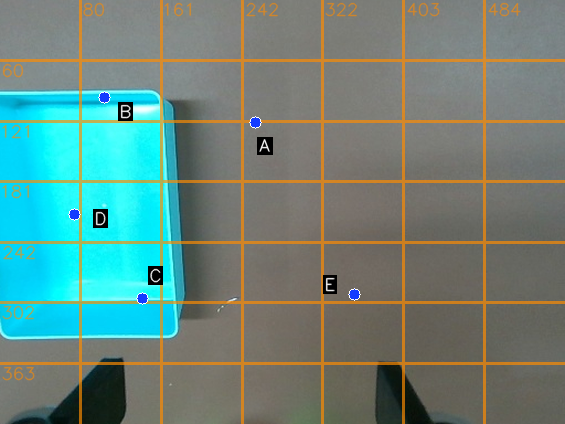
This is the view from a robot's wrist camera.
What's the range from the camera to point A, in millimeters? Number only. 612
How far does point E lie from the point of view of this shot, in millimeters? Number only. 674
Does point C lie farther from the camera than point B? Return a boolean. true
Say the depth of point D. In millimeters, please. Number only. 631
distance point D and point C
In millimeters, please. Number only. 164
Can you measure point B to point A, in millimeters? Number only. 202
